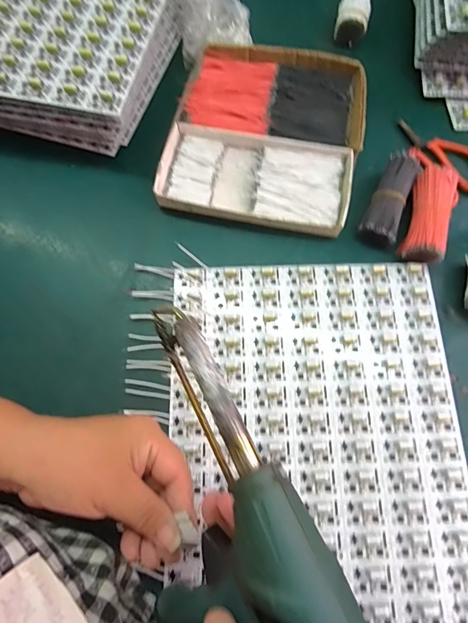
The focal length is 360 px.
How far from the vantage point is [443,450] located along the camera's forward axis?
29.5 centimetres

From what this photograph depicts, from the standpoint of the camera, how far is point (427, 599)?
0.859 feet

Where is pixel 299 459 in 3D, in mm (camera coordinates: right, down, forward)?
(54, 122, 295)

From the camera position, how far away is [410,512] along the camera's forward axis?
281mm

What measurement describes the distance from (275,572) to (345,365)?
0.201m

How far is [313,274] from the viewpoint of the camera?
342 millimetres

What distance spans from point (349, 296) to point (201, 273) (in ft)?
0.460

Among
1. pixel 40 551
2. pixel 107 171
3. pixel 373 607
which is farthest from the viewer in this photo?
pixel 107 171

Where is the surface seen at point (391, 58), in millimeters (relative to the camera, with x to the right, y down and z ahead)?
(180, -290, 409)

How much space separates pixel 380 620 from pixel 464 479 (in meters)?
0.123

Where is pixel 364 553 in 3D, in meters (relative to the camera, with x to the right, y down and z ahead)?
(0.099, 0.185, 0.274)

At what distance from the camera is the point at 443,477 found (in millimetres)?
289

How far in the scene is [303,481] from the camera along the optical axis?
0.949 feet

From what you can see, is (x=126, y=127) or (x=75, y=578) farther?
(x=126, y=127)

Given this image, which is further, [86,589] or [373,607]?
[373,607]

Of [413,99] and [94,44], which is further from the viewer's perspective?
[413,99]

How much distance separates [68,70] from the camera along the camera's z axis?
1.108 ft

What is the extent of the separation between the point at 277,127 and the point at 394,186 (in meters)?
0.137

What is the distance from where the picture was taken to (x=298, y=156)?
14.53 inches

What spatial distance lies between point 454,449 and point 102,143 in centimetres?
43.7

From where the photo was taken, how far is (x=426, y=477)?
290mm

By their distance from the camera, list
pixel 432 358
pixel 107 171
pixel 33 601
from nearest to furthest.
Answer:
pixel 33 601
pixel 432 358
pixel 107 171

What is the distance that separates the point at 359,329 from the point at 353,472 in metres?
0.121
